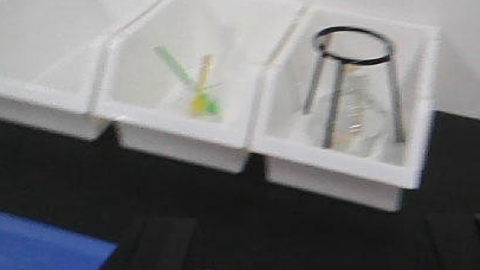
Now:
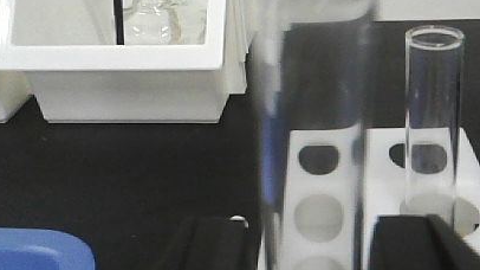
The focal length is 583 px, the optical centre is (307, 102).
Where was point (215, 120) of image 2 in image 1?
[394, 210]
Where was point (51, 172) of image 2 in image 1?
[279, 234]
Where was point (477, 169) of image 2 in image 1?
out of view
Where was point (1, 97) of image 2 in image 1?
[240, 161]
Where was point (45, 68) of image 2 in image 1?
[287, 159]
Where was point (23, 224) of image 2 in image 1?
out of view
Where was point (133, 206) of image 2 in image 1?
out of view
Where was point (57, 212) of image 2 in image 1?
out of view
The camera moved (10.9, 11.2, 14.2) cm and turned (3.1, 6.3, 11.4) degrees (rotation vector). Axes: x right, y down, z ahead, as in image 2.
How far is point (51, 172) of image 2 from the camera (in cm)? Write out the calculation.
In image 1: (279, 234)
Lens distortion: small
Without the rotation = (279, 234) rotated by (-3.1, -6.3, -11.4) degrees = (244, 278)
Shift in x = 244 − 51 = 193 px
Pixels from centre = 244 − 307 = -63 px
Depth = (focal length × move right − pixels from centre × move ahead) / shift = (583 × 10.9 − (-63) × 14.2) / 193 = (6354.7 − (-894.6)) / 193 = 7249.3 / 193 = 37.6 cm
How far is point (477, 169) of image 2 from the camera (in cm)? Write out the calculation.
In image 1: out of view, so can't triangulate
Depth ≈ 19.3 cm
